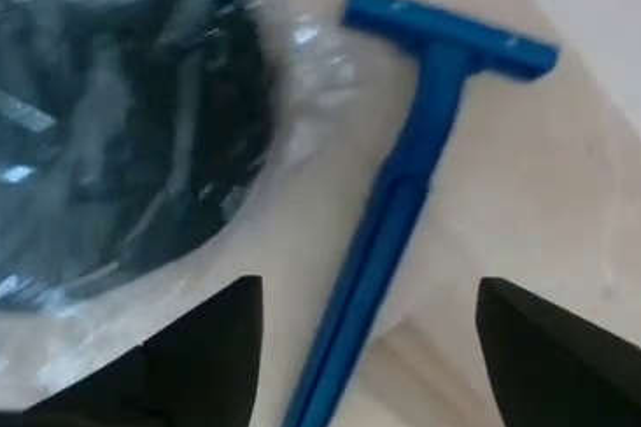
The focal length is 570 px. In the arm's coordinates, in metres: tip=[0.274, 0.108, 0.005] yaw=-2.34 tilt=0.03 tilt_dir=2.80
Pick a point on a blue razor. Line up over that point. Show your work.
Blue razor: at (408, 200)
Going straight down, the gripper lands at: (368, 277)
Gap right in the picture: about 0.007 m
Gap up in the picture: about 0.017 m
Picture right, in the arm's axes = (cos(yaw), sin(yaw)) = (cos(-2.34), sin(-2.34)) = (-0.696, -0.718)
Picture up, in the arm's axes = (-sin(yaw), cos(yaw)) = (0.718, -0.696)
Move = gap right * picture right + gap up * picture up = 0.007 * (-0.696, -0.718) + 0.017 * (0.718, -0.696) = (0.007, -0.017) m
Target = tip + move = (0.274, 0.108) + (0.007, -0.017) = (0.281, 0.091) m
Distance to move = sqrt(0.007^2 + (-0.017)^2) = 0.018 m
Lined up already (within 0.02 m)? 0.018 < 0.02, so yes
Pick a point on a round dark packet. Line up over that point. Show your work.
Round dark packet: at (20, 105)
Going straight down, the gripper lands at: (368, 277)
Gap right in the picture: about -0.068 m
Gap up in the picture: about 0.034 m
Picture right, in the arm's axes = (cos(yaw), sin(yaw)) = (cos(-2.34), sin(-2.34)) = (-0.696, -0.718)
Picture up, in the arm's axes = (-sin(yaw), cos(yaw)) = (0.718, -0.696)
Move = gap right * picture right + gap up * picture up = -0.068 * (-0.696, -0.718) + 0.034 * (0.718, -0.696) = (0.072, 0.025) m
Target = tip + move = (0.274, 0.108) + (0.072, 0.025) = (0.346, 0.133) m
Distance to move = sqrt(0.072^2 + 0.025^2) = 0.076 m
Lined up already (within 0.02 m)? 0.076 >= 0.02, so no
